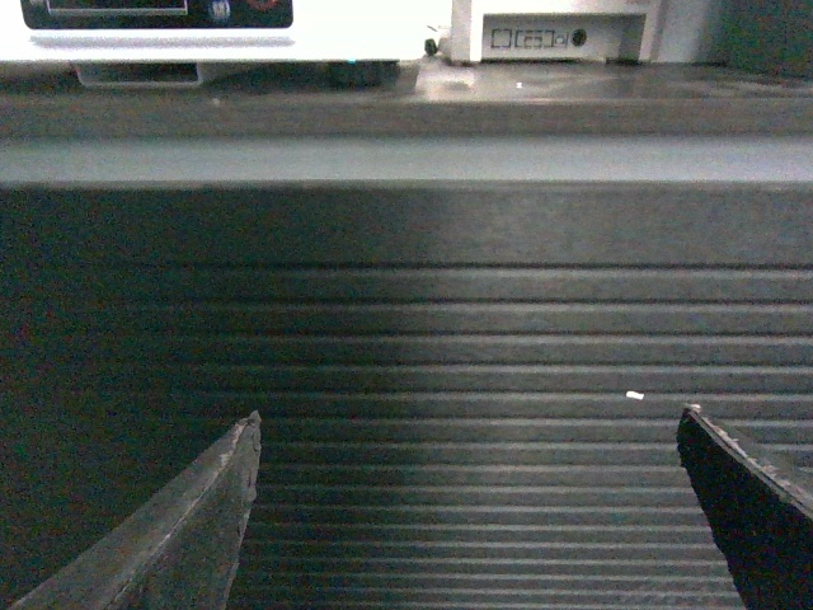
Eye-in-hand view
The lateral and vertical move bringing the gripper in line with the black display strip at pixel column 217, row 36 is 11.5 cm left and 6.3 cm up.
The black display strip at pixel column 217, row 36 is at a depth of 26.3 cm.
